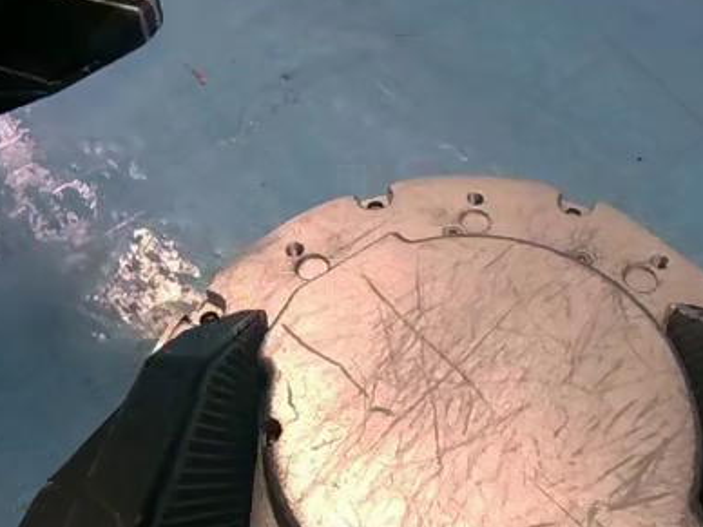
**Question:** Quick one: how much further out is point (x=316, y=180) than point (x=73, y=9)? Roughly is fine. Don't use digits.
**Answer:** Eight centimetres.

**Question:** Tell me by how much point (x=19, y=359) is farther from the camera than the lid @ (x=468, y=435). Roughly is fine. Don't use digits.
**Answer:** Seven centimetres.

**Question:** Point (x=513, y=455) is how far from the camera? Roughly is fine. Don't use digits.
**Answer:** Nine centimetres.

